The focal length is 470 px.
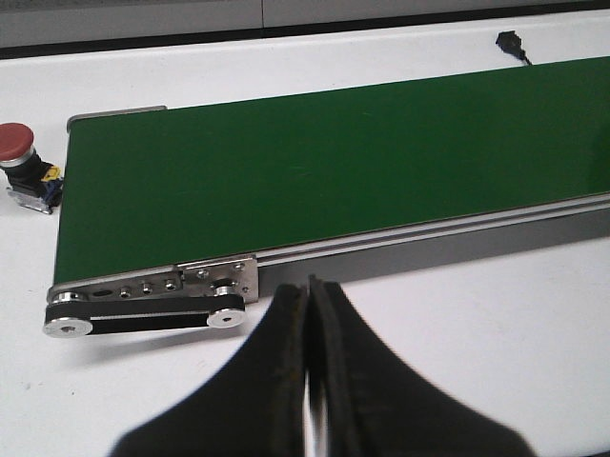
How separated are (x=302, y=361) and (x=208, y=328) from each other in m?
0.28

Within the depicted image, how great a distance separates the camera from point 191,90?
20.00 inches

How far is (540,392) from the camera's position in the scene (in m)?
0.33

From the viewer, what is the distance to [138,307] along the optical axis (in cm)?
29.9

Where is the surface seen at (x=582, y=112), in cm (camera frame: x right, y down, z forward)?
(23.6, -8.1, 40.1)

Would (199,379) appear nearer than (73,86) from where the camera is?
Yes

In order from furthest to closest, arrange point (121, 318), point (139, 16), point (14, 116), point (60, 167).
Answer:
point (139, 16)
point (14, 116)
point (60, 167)
point (121, 318)

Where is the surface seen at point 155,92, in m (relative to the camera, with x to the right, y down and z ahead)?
(-0.161, -0.123, 0.504)

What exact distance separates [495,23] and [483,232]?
33.2 cm

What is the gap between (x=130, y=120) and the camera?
0.38m

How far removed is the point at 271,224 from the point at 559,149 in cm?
23.8

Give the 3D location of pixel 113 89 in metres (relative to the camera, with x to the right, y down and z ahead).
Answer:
(-0.206, -0.127, 0.506)

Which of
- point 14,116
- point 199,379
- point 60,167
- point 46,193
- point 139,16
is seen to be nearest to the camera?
point 199,379

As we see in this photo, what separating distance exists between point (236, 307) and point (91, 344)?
11.7cm

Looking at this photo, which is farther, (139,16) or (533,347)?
(139,16)

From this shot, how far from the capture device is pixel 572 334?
358mm

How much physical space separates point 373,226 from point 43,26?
1.440 feet

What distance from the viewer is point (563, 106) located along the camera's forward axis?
40.6 cm

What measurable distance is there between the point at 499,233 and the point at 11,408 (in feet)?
1.30

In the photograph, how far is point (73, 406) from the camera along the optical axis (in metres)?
0.32

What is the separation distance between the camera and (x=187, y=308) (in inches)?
12.13

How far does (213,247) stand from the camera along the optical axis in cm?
31.7

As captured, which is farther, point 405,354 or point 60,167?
point 60,167
